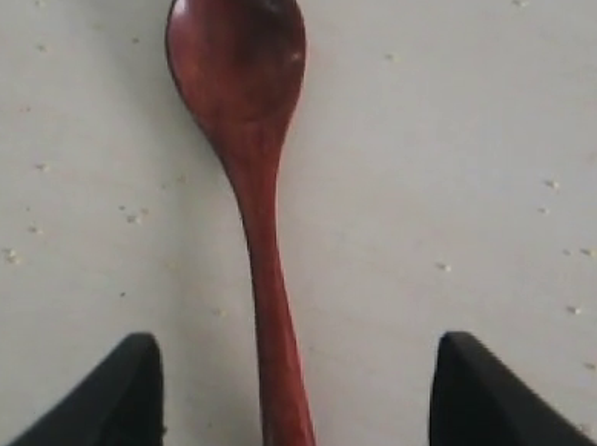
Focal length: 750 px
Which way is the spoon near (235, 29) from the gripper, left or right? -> left
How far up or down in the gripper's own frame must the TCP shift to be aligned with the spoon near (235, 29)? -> up 3.7 centimetres
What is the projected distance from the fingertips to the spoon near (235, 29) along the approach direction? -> 11.9 centimetres
